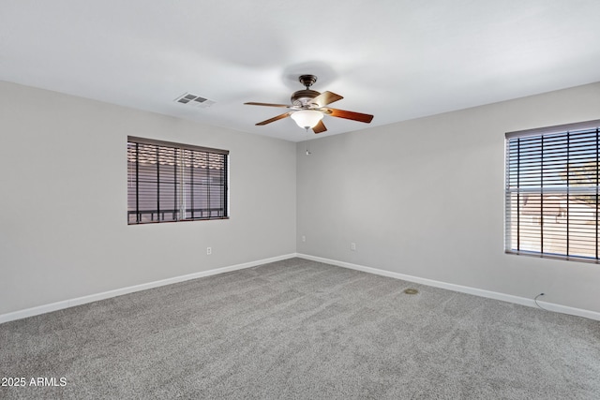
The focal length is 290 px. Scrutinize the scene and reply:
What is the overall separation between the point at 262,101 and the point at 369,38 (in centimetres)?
166

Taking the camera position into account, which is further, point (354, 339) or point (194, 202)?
point (194, 202)

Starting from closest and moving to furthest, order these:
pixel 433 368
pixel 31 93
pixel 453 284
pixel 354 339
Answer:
1. pixel 433 368
2. pixel 354 339
3. pixel 31 93
4. pixel 453 284

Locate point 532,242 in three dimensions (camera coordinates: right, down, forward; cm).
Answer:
(272, 49, 339)

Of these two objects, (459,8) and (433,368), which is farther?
(433,368)

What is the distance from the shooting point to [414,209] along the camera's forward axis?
13.9ft

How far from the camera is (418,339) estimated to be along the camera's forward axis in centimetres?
254

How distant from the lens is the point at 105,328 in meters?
2.74

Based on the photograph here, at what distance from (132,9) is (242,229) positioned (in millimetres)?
3629

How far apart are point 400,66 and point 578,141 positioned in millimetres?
2228

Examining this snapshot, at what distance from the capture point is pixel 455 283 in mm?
3863

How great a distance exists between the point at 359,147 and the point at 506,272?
2.69 meters

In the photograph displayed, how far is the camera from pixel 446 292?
3768mm

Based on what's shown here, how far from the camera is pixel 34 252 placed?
10.00 feet

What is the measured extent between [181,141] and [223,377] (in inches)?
128

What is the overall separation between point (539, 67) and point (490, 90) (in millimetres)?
530

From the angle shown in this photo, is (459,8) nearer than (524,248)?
Yes

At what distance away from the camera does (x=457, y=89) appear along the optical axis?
3.09 meters

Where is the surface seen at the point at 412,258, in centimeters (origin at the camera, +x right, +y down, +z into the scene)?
(166, 86, 429)

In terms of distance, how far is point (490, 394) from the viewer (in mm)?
1854

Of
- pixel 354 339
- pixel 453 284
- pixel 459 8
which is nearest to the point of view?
pixel 459 8

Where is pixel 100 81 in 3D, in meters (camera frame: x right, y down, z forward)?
(-1.98, -1.19, 2.88)

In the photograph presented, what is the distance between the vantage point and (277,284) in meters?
4.10
